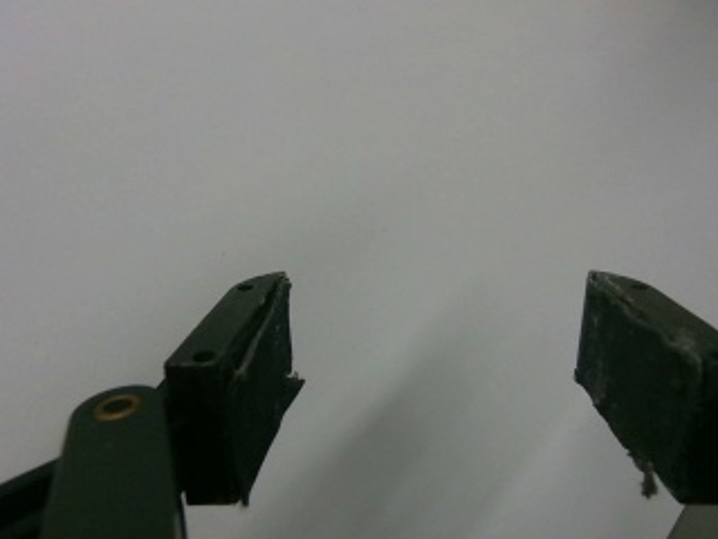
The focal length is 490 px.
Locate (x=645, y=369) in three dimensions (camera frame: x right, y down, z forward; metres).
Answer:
(0.048, 0.017, 0.077)

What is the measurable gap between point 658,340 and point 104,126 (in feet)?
0.754

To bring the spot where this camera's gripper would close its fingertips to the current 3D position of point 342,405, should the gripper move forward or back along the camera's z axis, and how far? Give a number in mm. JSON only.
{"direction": "forward", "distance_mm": 37}

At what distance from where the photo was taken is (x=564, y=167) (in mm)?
204

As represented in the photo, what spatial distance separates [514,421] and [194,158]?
0.162 meters

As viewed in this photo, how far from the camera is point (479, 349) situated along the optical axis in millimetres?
158

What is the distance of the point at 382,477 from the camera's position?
5.39 inches

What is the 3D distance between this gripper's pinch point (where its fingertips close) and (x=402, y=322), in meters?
0.053

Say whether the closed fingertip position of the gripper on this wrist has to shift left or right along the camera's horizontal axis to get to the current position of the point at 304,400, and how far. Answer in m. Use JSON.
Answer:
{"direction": "left", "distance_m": 0.035}

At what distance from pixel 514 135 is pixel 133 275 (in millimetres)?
166

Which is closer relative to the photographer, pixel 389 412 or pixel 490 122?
pixel 389 412

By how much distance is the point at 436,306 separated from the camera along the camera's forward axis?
16.7 cm

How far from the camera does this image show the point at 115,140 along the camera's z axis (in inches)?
8.55

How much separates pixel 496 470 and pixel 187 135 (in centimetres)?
18.2

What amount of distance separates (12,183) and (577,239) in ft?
0.736

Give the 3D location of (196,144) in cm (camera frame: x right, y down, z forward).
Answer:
(-6.9, -5.4, 21.5)

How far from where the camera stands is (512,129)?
8.58 inches

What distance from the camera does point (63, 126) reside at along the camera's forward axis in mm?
222

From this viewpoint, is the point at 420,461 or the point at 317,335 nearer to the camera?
the point at 420,461

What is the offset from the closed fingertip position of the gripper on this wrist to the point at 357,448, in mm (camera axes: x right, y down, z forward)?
(-19, 44, 29)

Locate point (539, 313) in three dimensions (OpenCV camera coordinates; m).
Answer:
(0.063, 0.015, 0.165)

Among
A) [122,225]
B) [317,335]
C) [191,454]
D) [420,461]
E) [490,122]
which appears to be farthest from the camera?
[490,122]

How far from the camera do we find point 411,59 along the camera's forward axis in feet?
0.815

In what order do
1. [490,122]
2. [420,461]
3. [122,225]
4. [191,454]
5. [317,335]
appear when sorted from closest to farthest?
[191,454] < [420,461] < [317,335] < [122,225] < [490,122]

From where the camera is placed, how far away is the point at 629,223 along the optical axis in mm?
186

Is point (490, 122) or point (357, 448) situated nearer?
point (357, 448)

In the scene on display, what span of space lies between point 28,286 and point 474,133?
0.183m
